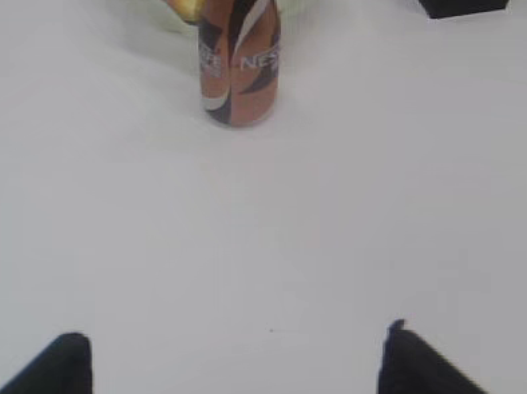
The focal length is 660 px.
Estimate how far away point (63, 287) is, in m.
0.409
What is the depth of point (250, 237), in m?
0.435
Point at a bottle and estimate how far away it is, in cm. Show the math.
Location: (240, 20)
Edges: (201, 16), (278, 16)
Apparent size = 278 - 201 = 77 px
Actual size ≈ 5.1 cm
Distance = focal length * actual size / apparent size = 660 * 5.1 / 77 = 43.7 cm
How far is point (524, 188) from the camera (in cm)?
46.3
